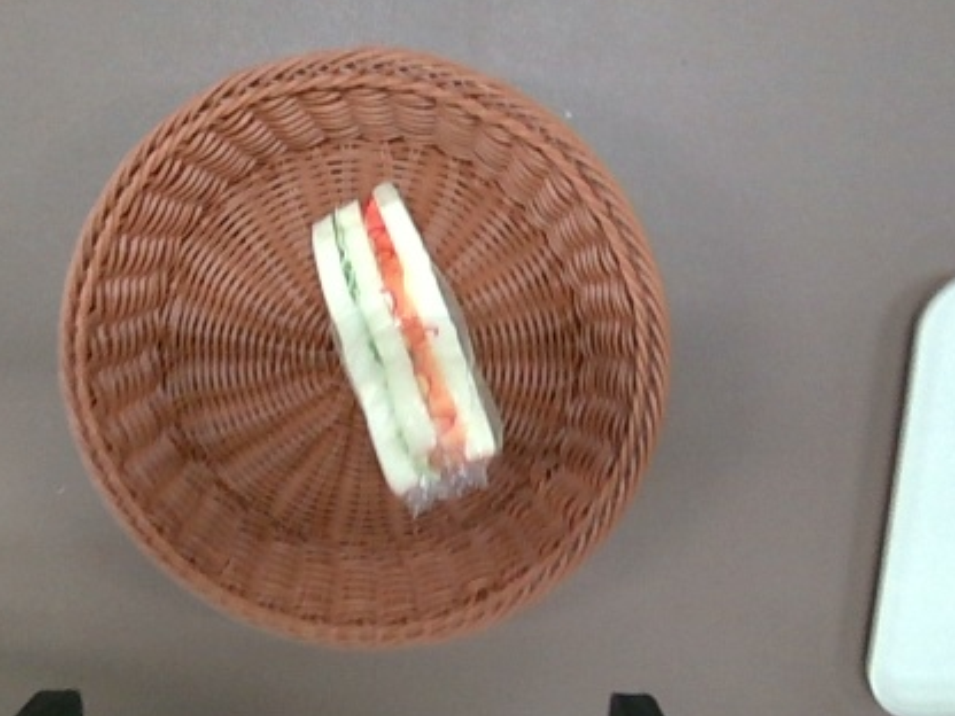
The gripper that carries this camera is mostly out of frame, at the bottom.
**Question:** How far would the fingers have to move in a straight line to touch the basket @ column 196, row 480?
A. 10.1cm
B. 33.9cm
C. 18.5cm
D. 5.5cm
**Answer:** B. 33.9cm

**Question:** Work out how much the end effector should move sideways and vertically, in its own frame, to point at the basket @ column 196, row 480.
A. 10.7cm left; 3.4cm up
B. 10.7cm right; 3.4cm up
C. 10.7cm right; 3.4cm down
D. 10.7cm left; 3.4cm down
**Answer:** D. 10.7cm left; 3.4cm down

